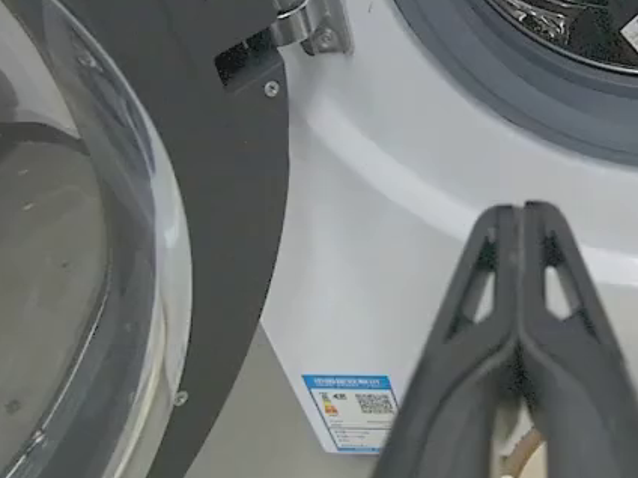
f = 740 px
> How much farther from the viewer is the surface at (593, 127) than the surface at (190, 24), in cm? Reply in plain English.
It's 7.4 cm deeper.
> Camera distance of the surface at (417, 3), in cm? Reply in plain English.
I'd estimate 36.9 cm.
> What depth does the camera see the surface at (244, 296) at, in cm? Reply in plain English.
The surface at (244, 296) sits about 39.5 cm away.
